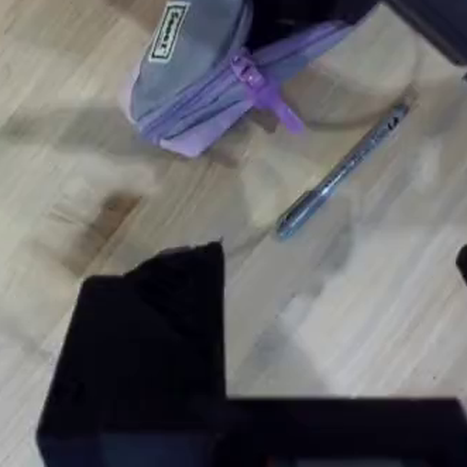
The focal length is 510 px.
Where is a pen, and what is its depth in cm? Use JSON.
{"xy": [344, 171], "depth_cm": 39.7}
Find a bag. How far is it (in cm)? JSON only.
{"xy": [195, 57], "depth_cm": 29.8}
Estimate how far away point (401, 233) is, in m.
0.416
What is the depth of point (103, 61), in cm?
36.6
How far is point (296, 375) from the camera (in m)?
0.409
